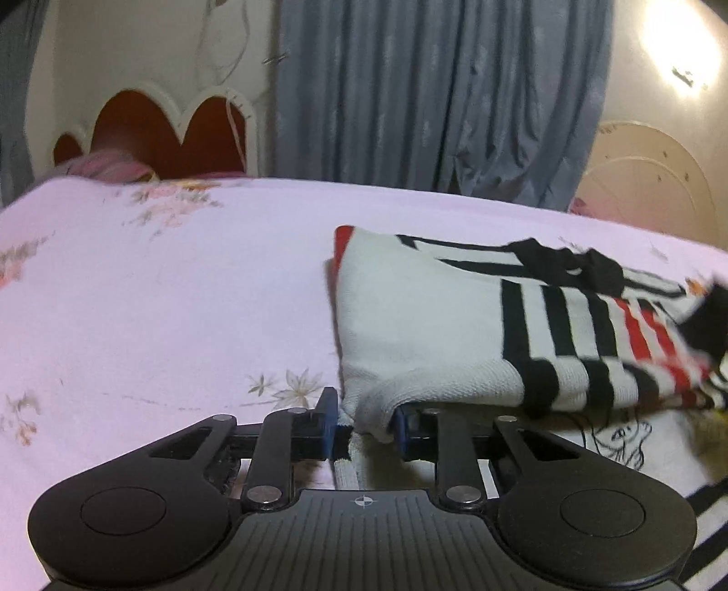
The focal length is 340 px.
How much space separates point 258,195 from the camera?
40.7 centimetres

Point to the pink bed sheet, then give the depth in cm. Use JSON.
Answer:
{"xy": [159, 296], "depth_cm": 22.8}

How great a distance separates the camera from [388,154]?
1.34 m

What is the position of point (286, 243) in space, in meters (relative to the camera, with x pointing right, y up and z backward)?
(-0.072, 0.065, -0.307)

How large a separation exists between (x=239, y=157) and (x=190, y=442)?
157.2cm

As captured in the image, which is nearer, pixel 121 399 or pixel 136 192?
pixel 121 399

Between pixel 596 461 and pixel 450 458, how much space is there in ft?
0.12

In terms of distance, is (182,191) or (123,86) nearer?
(182,191)

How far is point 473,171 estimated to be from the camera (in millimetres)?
1331

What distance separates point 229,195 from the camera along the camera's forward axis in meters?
0.40

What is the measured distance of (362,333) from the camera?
0.19 m

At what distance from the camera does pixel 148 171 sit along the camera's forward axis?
1175 mm

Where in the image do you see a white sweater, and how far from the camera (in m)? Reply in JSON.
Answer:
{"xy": [432, 318], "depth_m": 0.203}

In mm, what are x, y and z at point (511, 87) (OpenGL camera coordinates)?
(617, 949, -1095)

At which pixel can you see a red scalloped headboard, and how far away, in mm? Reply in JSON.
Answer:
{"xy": [168, 132], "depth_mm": 1260}

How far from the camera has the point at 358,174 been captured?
1.40m

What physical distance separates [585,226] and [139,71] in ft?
6.33

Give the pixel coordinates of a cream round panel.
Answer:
(646,182)

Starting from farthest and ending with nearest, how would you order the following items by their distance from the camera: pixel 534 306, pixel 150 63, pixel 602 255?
pixel 150 63
pixel 602 255
pixel 534 306

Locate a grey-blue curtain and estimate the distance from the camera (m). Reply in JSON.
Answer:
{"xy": [432, 91], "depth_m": 1.169}

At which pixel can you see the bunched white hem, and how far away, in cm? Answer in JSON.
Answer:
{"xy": [371, 414], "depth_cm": 13.5}

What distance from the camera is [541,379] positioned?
0.14m

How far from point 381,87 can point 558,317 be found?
1.32 metres
